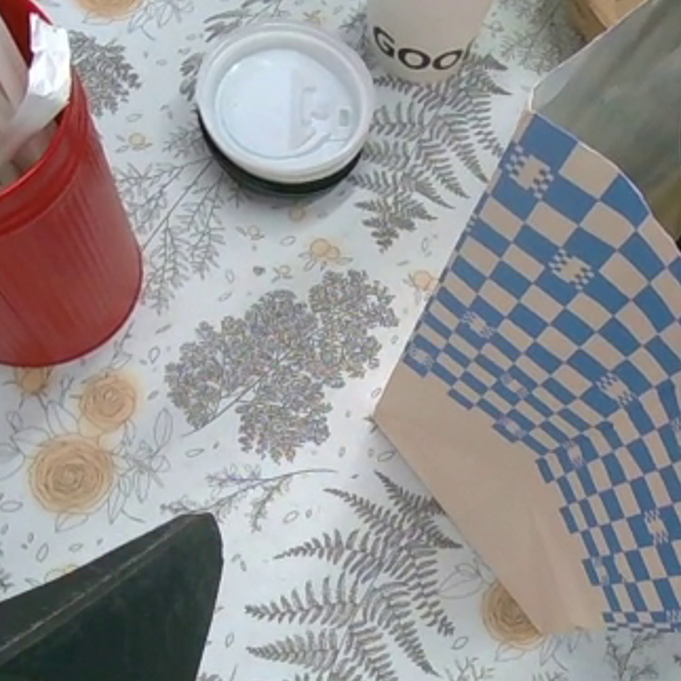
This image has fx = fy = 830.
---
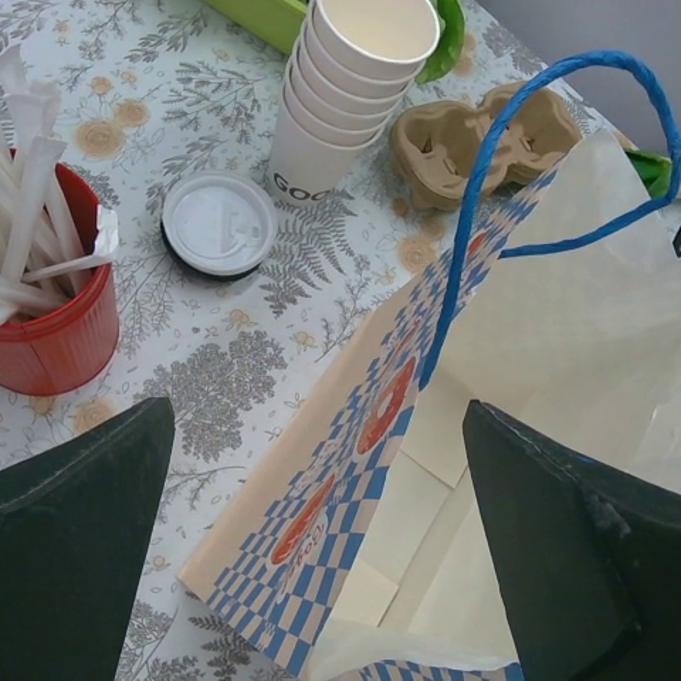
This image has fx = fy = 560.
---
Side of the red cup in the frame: left.
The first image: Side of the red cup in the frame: left.
